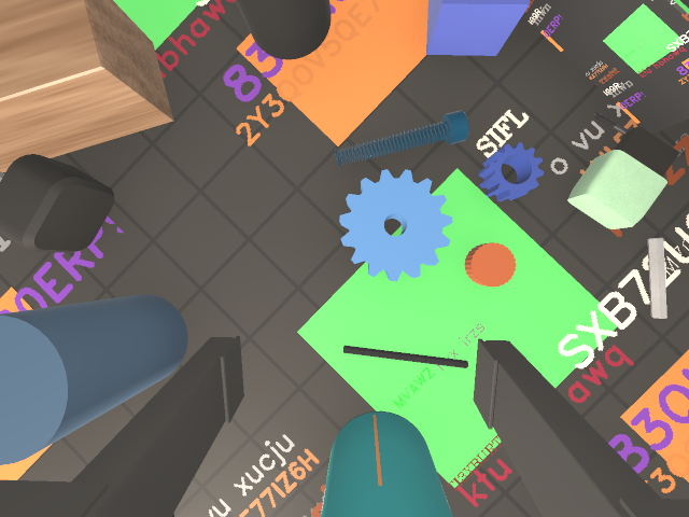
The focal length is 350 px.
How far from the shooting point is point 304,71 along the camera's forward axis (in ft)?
0.641

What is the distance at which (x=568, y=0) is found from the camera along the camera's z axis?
0.539 ft

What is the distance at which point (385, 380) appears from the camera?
19.1cm

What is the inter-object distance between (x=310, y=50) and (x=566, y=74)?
139mm

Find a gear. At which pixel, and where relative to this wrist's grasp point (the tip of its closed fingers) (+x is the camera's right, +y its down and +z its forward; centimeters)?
(398, 206), offset (2.2, -6.3, 5.2)

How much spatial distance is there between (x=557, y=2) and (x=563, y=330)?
163 millimetres

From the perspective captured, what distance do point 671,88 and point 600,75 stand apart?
0.032 m

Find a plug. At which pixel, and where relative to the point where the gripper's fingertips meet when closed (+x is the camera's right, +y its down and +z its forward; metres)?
(624,180), offset (0.130, -0.075, 0.047)

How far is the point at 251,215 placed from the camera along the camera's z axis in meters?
0.196

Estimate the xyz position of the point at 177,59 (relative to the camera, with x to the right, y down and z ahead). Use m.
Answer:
(-0.095, -0.113, 0.199)

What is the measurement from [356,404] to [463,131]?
6.07 inches

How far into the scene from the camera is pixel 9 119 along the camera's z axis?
15.9 cm

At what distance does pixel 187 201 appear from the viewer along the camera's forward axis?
198mm

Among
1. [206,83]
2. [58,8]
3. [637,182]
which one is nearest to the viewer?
[58,8]

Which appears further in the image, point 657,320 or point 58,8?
point 657,320

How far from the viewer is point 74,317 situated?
0.135 meters

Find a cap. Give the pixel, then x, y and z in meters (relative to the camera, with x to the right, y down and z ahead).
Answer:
(490,264), at (0.074, 0.003, 0.178)

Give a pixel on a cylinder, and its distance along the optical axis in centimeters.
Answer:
[80, 365], 12.3 centimeters

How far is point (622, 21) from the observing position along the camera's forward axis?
15.3 cm

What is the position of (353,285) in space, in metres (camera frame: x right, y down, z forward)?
(0.005, 0.015, 0.192)

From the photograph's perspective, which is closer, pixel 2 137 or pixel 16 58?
pixel 16 58

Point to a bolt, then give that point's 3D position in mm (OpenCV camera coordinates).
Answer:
(424,136), at (41, -63, 179)
